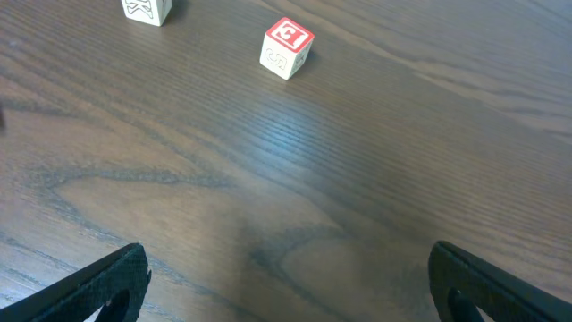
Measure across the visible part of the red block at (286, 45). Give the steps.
Real size ≈ 4.1 cm
Endpoints: (271, 70), (299, 25)
Size in pixels = sqrt((299 - 271)^2 + (70 - 25)^2) = 53 px
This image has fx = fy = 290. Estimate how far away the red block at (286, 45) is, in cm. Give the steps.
Depth = focal length * real size / size in pixels = 290 * 4.1 / 53 = 22.4 cm
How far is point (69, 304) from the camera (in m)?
0.066
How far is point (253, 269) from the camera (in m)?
0.173
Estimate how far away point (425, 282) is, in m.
0.193
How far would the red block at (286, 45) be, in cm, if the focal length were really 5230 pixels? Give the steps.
Depth = focal length * real size / size in pixels = 5230 * 4.1 / 53 = 404.6 cm
